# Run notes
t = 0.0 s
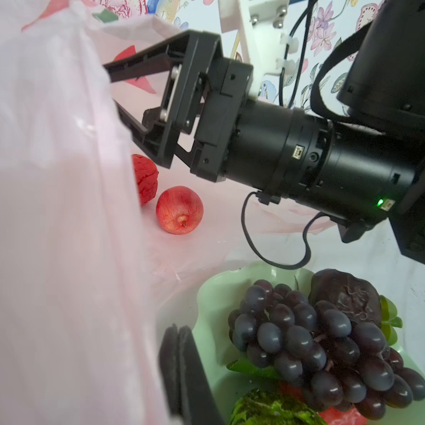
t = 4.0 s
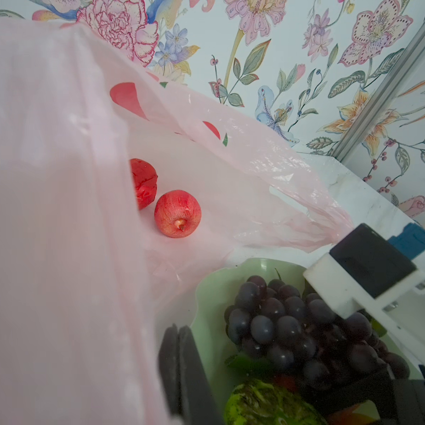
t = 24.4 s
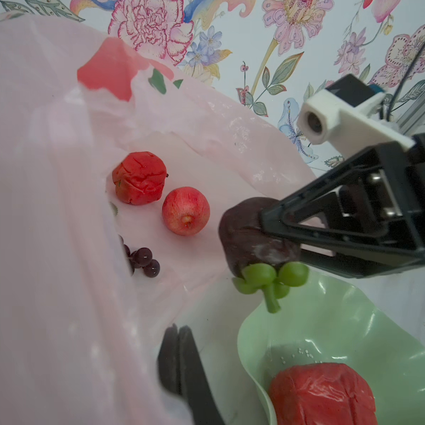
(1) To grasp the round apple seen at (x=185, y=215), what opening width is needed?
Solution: 0.061 m.
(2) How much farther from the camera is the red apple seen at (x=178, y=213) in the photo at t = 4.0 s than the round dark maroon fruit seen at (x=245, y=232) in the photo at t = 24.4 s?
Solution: 0.137 m.
